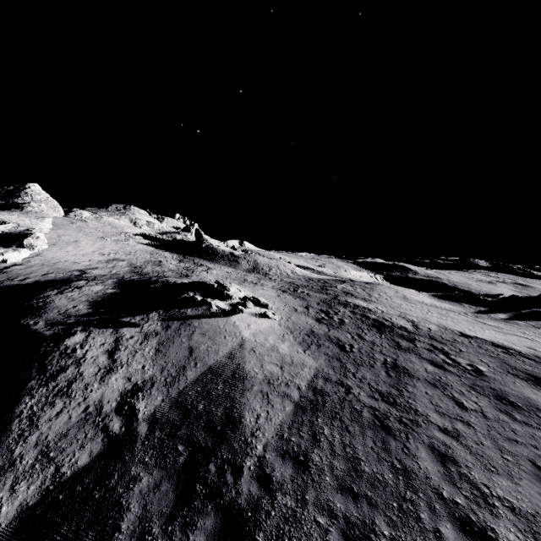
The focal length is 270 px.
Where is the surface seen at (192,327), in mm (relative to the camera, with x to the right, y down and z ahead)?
(-4135, 3017, 14305)

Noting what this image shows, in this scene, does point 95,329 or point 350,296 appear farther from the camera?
point 350,296

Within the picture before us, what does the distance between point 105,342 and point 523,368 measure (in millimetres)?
19969

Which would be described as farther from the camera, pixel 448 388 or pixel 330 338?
pixel 330 338

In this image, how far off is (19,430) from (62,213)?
56826 millimetres

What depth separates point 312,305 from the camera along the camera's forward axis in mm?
21922

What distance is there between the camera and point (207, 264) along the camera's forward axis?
43188mm

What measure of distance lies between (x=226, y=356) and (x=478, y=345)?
15.4 metres

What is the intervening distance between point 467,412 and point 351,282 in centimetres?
2706

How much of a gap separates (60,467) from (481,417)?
12958 millimetres

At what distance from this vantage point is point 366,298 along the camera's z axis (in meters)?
26.9

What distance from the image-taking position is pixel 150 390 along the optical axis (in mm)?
9930

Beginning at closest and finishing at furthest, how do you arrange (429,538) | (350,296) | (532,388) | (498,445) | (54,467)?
(429,538), (54,467), (498,445), (532,388), (350,296)

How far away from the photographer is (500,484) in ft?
22.1

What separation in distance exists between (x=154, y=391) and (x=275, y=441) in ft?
15.9

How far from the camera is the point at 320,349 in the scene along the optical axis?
1392 cm

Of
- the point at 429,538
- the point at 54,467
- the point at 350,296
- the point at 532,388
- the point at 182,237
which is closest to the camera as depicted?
the point at 429,538

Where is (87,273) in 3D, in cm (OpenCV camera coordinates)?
(-1792, 29, 2648)

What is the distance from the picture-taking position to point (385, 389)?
10742 millimetres

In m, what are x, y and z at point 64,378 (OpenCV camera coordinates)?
(-7.25, 3.79, 9.52)

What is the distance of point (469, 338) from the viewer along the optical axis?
699 inches

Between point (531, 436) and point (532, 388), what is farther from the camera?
point (532, 388)

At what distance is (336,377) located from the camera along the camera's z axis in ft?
37.4
